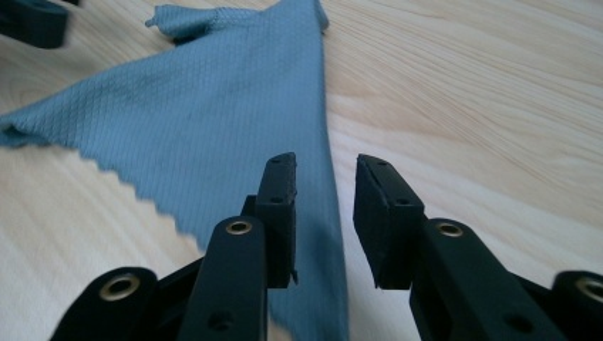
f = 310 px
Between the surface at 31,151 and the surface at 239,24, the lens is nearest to the surface at 31,151.
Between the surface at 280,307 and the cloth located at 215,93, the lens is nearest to the surface at 280,307.
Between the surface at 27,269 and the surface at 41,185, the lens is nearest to the surface at 27,269.
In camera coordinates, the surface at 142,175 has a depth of 14.9 cm.
